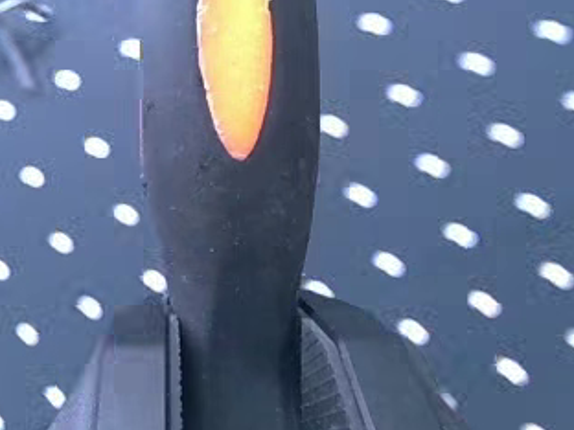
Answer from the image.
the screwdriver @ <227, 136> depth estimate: 0.084 meters.
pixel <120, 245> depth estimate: 0.215 meters.
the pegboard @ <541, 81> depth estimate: 0.214 meters.
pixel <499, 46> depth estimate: 0.213 meters.
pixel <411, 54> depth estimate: 0.213 meters.
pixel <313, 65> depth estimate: 0.090 meters.
